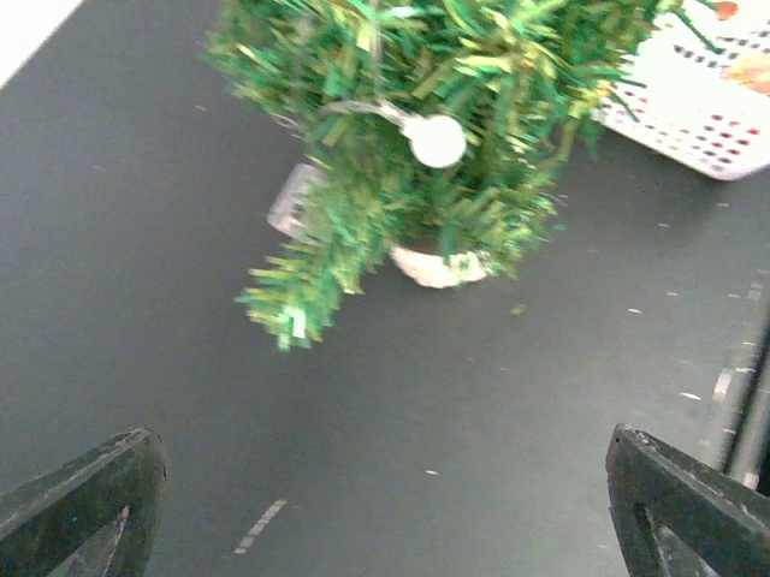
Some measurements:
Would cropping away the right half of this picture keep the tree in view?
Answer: no
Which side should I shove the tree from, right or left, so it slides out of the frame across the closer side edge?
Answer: left
